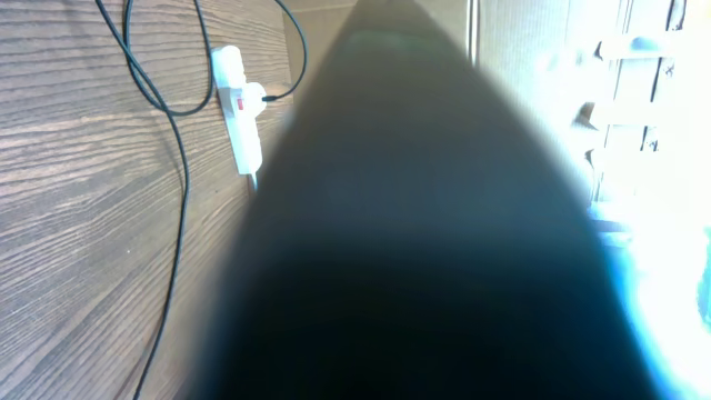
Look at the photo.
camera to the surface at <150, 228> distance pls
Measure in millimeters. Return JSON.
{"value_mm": 416}

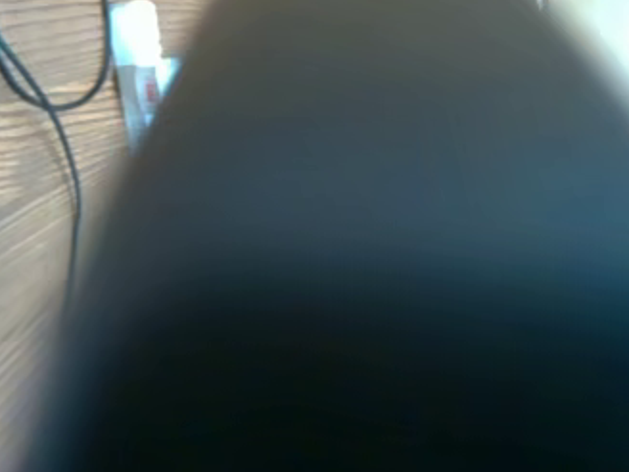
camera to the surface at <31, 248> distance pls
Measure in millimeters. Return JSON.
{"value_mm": 469}

